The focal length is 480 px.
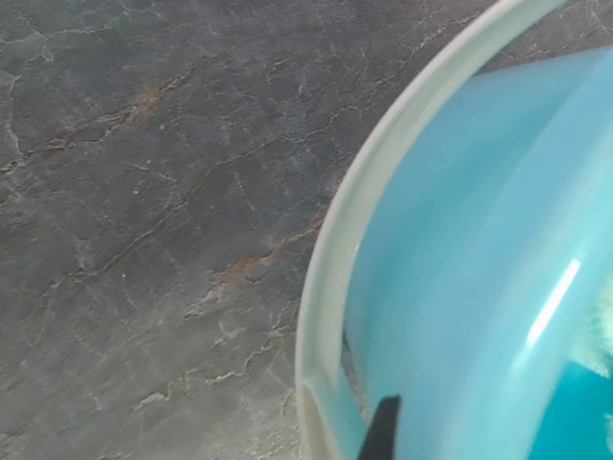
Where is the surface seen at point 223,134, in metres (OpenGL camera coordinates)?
(-0.044, 0.051, -0.285)

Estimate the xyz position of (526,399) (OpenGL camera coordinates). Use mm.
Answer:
(25, -18, -55)

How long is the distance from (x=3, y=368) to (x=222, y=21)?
0.628ft

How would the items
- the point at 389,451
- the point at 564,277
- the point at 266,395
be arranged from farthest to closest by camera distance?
the point at 266,395
the point at 389,451
the point at 564,277

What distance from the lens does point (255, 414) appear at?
0.27 metres

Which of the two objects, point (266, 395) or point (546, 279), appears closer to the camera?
point (546, 279)

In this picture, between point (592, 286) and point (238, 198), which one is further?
point (238, 198)

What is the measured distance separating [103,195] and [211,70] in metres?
0.08

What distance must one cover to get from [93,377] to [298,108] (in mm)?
160

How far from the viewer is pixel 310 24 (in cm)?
29.4

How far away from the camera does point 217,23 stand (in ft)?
0.96

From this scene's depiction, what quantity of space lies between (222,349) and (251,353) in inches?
0.57

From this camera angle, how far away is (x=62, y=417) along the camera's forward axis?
0.27 metres

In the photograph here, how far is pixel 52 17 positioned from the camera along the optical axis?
28.8cm

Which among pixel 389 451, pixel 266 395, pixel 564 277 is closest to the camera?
pixel 564 277

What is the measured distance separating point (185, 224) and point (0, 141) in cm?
9.6

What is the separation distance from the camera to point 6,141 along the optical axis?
0.921 ft

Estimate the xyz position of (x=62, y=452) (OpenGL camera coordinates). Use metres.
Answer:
(-0.104, -0.090, -0.269)

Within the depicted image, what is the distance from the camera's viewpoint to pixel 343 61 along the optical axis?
0.29 meters

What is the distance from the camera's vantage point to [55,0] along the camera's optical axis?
0.948 ft

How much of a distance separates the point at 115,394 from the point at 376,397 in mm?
191

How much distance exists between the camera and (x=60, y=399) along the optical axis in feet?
0.89
